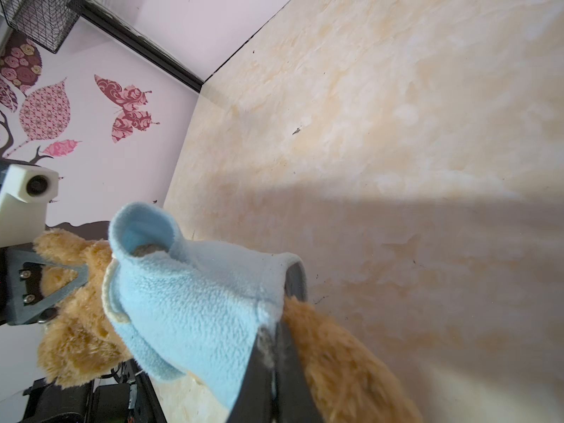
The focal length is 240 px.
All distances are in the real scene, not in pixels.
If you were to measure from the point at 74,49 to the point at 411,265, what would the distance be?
0.898 m

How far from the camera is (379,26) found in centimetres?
25.9

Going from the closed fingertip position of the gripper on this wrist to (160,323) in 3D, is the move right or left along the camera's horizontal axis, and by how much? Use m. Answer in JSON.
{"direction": "left", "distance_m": 0.049}

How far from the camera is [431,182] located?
0.588ft

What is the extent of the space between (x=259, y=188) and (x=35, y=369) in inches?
29.04

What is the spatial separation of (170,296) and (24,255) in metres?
0.210

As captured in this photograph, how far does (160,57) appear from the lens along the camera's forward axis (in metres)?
0.717

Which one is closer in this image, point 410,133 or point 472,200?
point 472,200

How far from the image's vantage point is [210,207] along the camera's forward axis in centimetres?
45.2

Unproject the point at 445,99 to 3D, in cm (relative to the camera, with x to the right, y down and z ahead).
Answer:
(12.8, -8.2, 18.7)

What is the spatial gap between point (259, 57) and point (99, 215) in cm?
58.8

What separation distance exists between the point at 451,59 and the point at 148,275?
259 mm

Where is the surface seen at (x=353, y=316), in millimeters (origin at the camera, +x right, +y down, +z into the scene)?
(56, 77, 195)

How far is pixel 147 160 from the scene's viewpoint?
0.724m

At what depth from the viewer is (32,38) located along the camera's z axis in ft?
1.742

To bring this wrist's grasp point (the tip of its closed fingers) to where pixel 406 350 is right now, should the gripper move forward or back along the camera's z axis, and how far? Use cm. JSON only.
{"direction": "forward", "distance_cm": 6.7}

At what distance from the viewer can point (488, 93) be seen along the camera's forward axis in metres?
0.168

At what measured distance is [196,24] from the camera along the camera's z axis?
59.5 cm

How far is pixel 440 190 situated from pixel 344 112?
0.435 ft

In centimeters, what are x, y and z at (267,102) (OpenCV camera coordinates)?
(-2.6, -17.7, 40.0)

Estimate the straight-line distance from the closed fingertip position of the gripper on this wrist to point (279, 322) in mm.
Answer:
11

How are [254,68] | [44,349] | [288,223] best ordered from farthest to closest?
[254,68] → [288,223] → [44,349]

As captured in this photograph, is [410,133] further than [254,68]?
No

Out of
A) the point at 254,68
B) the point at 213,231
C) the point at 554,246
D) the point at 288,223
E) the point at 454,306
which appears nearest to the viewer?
the point at 554,246

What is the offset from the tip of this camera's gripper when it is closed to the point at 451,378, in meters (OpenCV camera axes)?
(0.102, 0.043, 0.049)

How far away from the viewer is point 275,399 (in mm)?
67

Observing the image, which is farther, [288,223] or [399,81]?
[288,223]
